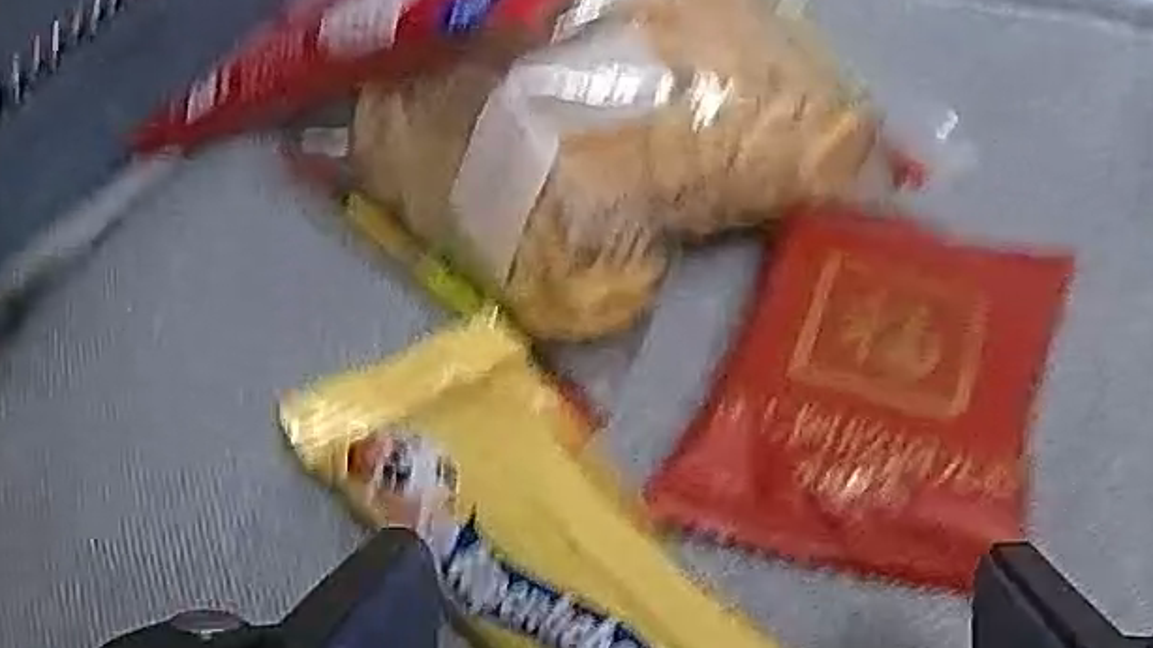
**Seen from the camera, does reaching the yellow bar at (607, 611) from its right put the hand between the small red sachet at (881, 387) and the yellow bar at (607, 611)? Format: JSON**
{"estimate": "yes"}

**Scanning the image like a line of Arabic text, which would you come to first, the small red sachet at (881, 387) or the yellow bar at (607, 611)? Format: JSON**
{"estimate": "the small red sachet"}

